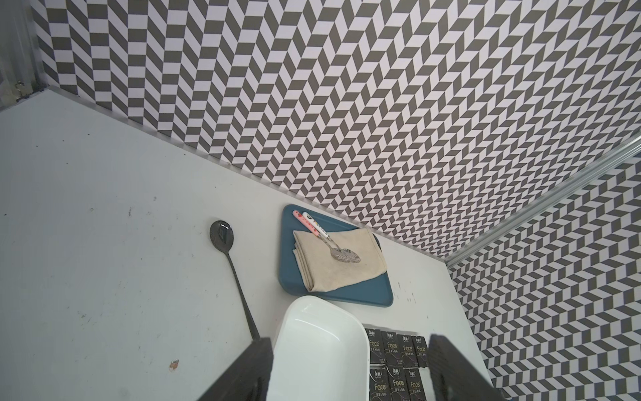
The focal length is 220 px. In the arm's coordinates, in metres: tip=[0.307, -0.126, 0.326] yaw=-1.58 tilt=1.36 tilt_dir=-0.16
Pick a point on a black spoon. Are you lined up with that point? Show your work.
Black spoon: pixel (221, 233)
Spot straight below the gripper: below the image
Gap right in the image ≈ -0.056 m
Gap up in the image ≈ 0.248 m
Image right, in the arm's axes = (cos(yaw), sin(yaw)) = (cos(-1.58), sin(-1.58)) = (-0.009, -1.000)
Image up, in the arm's axes = (-sin(yaw), cos(yaw)) = (1.000, -0.009)
Move = gap right × image right + gap up × image up = -0.056 × (-0.009, -1.000) + 0.248 × (1.000, -0.009) = (0.249, 0.054) m
Target = tip + move = (0.307, -0.126) + (0.249, 0.054) = (0.556, -0.072) m
Length of the move = √(0.249² + 0.054²) = 0.255 m
Lined up (within 0.02 m)? 0.255 ≥ 0.02, so no
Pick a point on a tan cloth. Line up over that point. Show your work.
Tan cloth: pixel (326, 273)
Spot straight below the gripper: below the image
Gap right in the image ≈ 0.168 m
Gap up in the image ≈ 0.244 m
Image right, in the arm's axes = (cos(yaw), sin(yaw)) = (cos(-1.58), sin(-1.58)) = (-0.009, -1.000)
Image up, in the arm's axes = (-sin(yaw), cos(yaw)) = (1.000, -0.009)
Move = gap right × image right + gap up × image up = 0.168 × (-0.009, -1.000) + 0.244 × (1.000, -0.009) = (0.242, -0.170) m
Target = tip + move = (0.307, -0.126) + (0.242, -0.170) = (0.549, -0.296) m
Length of the move = √(0.242² + (-0.170)²) = 0.296 m
Lined up before the move (within 0.02 m)? 0.296 ≥ 0.02, so no
